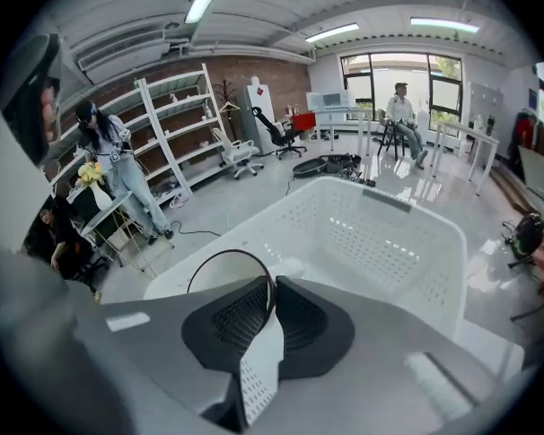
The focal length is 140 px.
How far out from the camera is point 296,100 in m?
3.441

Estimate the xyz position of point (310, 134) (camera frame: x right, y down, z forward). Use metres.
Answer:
(1.160, -2.538, 3.641)

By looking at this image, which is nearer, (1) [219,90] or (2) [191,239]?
(2) [191,239]

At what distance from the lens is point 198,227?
4.406ft

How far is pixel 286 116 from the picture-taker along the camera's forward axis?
132.43 inches

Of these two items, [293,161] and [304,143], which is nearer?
[293,161]

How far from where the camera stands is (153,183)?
2.084 meters

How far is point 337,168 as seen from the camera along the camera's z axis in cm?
155.5

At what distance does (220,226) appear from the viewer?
4.193 feet

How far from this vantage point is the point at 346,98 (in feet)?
4.243

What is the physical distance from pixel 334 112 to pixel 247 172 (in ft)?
5.468

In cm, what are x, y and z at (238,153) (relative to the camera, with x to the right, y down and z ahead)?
(-48.7, -91.4, 181.2)

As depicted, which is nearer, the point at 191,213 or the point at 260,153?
the point at 191,213

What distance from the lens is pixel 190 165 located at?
243.7 centimetres

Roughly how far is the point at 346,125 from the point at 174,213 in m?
2.767

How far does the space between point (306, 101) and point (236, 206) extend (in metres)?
4.694

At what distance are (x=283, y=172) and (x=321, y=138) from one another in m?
2.468

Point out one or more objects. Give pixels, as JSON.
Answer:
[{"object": "basket", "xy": [394, 247]}]
